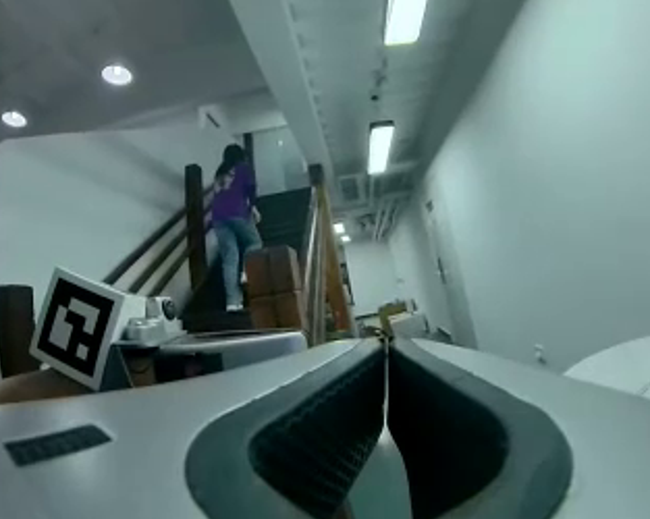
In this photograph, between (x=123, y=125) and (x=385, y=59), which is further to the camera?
(x=123, y=125)

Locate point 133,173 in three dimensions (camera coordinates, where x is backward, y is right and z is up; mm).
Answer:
(-2464, -1640, 650)

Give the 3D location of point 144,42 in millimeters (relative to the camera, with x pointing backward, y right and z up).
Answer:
(-1959, -1494, 1571)

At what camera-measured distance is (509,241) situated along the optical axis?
71.55 inches

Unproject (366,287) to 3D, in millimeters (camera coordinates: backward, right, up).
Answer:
(-4756, 614, -431)

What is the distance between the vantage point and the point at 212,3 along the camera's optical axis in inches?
67.07

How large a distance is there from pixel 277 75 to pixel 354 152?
1954 mm

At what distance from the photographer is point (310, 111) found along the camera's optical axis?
2142mm

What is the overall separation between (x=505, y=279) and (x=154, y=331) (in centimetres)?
227.2

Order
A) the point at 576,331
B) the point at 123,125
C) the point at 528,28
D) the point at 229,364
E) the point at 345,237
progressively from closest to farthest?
the point at 229,364
the point at 528,28
the point at 576,331
the point at 123,125
the point at 345,237

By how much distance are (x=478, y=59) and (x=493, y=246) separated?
133.9 centimetres

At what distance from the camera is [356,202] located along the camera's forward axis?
14.052ft

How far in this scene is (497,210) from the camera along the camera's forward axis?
6.194 ft

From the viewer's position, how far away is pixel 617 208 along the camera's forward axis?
83.7 cm

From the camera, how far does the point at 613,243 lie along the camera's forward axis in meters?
0.91

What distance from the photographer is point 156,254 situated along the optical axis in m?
2.65

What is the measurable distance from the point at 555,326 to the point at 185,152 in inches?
146.66

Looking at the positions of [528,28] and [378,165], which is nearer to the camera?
[528,28]

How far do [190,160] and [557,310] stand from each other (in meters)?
3.67

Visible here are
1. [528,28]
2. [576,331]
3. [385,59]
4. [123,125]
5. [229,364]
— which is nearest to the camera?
[229,364]

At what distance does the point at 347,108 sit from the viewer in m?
2.55

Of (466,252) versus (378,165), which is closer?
(466,252)

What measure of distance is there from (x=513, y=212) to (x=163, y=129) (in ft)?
10.69
